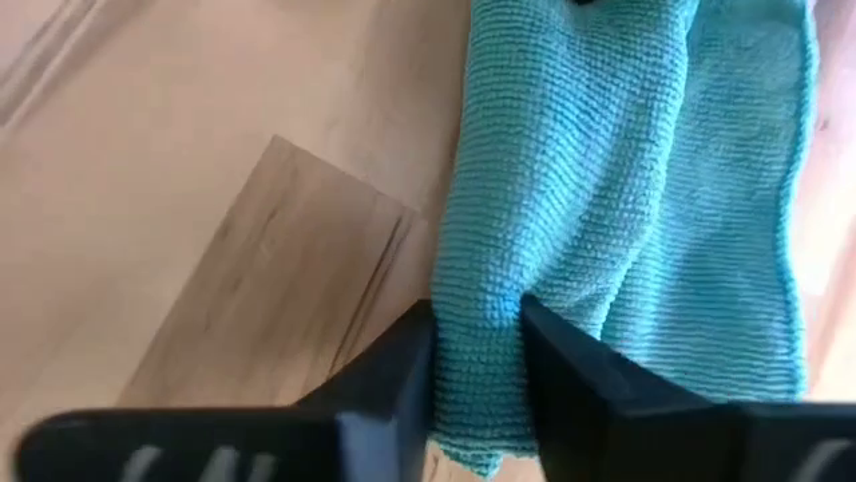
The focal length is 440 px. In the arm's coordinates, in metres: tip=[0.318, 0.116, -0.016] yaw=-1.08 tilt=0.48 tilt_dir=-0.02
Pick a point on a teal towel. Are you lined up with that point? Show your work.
Teal towel: at (637, 121)
Going straight down, the gripper lands at: (471, 316)
Error right in the picture ≈ 0.039 m
Error up in the picture ≈ 0.049 m
Picture right, in the arm's axes = (cos(yaw), sin(yaw)) = (cos(-1.08), sin(-1.08)) = (0.471, -0.882)
Picture up, in the arm's axes = (-sin(yaw), cos(yaw)) = (0.882, 0.471)
Move = error right · picture right + error up · picture up = 0.039 · (0.471, -0.882) + 0.049 · (0.882, 0.471) = (0.062, -0.011) m
Goal = tip + move = (0.318, 0.116) + (0.062, -0.011) = (0.380, 0.105) m
Distance to move = √(0.062² + (-0.011)²) = 0.063 m
Lined up (within 0.02 m)? 0.063 ≥ 0.02, so no
